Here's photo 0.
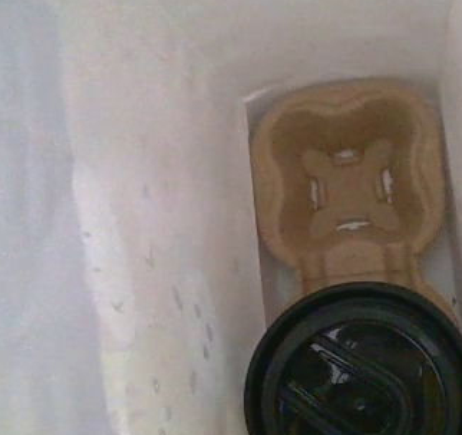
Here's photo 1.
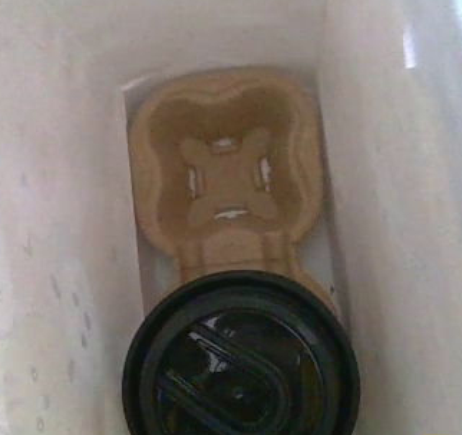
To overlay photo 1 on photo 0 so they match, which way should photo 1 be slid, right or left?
right
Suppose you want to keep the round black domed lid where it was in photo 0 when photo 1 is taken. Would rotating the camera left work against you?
no
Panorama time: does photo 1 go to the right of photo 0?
yes
